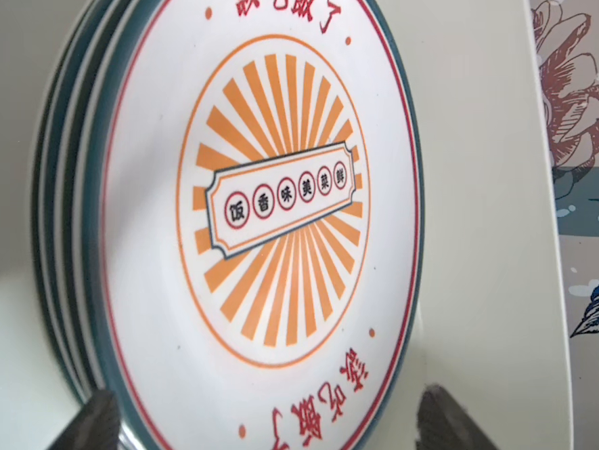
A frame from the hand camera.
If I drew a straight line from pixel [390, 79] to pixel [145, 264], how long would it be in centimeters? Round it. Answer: 14 centimetres
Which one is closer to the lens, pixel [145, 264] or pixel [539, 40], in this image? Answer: pixel [145, 264]
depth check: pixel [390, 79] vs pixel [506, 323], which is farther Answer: pixel [506, 323]
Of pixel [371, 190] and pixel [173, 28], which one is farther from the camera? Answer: pixel [371, 190]
